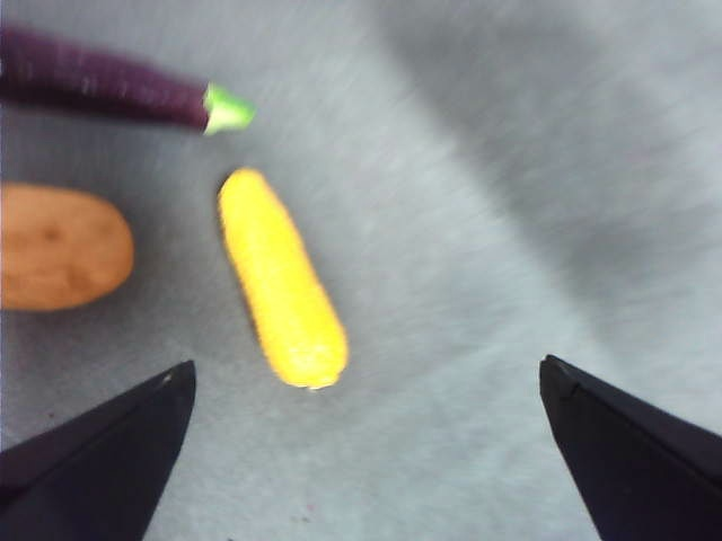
Input: How is the potato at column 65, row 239 positioned relative to the gripper's fingertips? Answer with x, y, z in millimeters, where the camera axes are x right, y up, z backward.
Output: [-140, 42, -106]
Input: Please provide the camera-relative position of the purple eggplant as an (x, y, z) triple in millimeters, using the convention x right, y up, z backward.
Output: [-178, 110, -283]
